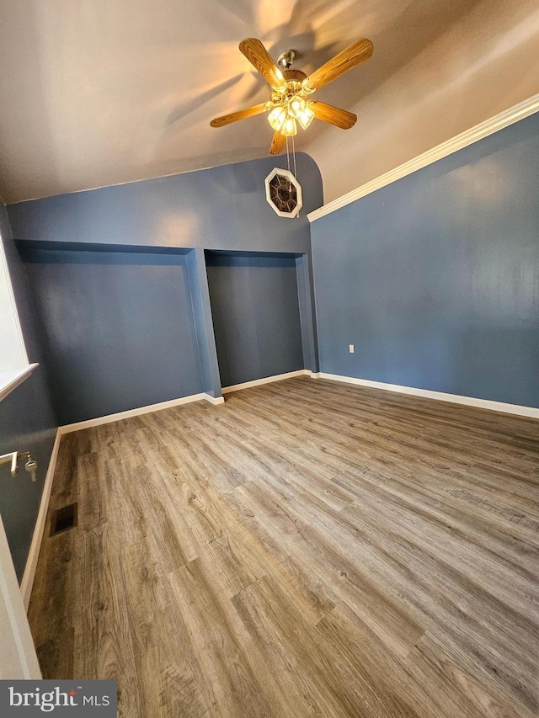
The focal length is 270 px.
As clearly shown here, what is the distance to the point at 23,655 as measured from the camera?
64 centimetres

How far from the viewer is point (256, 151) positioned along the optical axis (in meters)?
3.66

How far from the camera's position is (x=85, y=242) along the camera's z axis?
2926 millimetres

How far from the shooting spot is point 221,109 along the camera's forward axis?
2447 millimetres

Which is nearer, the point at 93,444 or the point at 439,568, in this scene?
the point at 439,568

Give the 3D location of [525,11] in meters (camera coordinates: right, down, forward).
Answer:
(2.12, -2.88, 2.26)

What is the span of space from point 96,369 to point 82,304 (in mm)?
806

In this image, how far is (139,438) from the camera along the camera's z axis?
9.41 feet

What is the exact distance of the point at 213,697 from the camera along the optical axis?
81 centimetres

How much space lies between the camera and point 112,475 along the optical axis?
2.19 meters

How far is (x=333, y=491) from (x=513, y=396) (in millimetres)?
2142

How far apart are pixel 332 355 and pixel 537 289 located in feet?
8.49

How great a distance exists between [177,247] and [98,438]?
2.42 meters

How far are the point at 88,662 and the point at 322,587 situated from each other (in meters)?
0.86

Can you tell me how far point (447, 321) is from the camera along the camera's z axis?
2.98 m

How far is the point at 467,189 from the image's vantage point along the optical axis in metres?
2.66

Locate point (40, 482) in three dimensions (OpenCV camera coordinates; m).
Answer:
(-1.57, 0.85, 1.88)

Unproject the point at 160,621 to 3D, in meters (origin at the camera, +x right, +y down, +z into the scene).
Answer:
(-0.42, 1.01, 1.04)

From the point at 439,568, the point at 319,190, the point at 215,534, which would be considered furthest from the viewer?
the point at 319,190

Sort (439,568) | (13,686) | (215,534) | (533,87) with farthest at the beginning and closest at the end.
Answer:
(533,87) → (215,534) → (439,568) → (13,686)

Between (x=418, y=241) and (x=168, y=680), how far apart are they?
385 cm

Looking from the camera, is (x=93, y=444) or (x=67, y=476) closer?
(x=67, y=476)

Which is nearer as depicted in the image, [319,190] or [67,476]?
[67,476]
